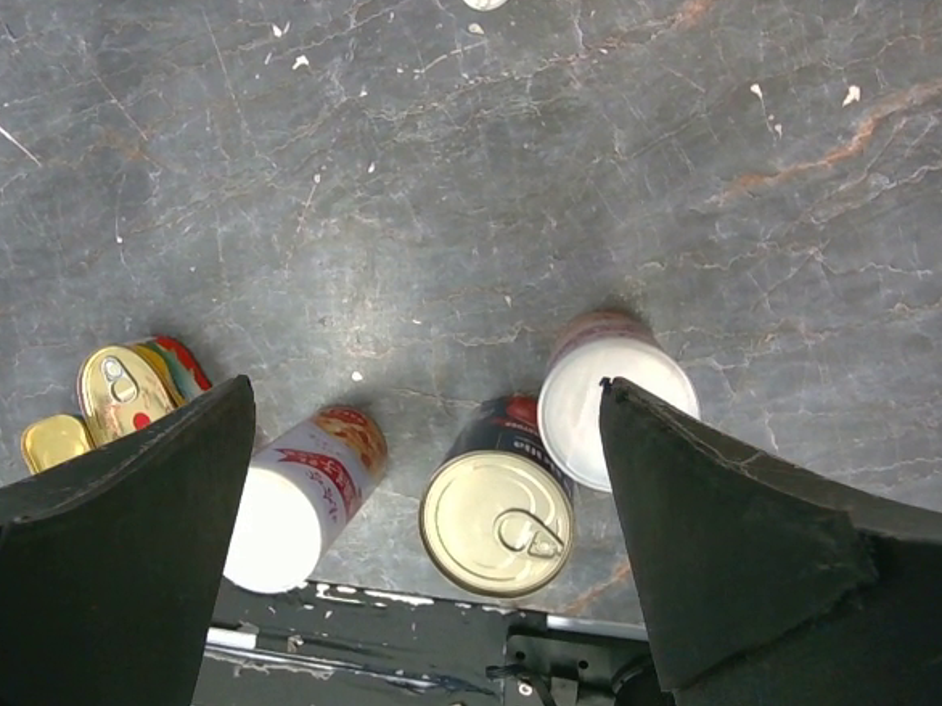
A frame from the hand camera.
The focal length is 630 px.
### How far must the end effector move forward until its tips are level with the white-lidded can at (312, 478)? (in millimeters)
59 mm

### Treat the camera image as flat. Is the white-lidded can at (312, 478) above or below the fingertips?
Below

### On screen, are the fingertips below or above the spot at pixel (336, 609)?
Above

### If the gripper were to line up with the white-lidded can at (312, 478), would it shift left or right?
Left

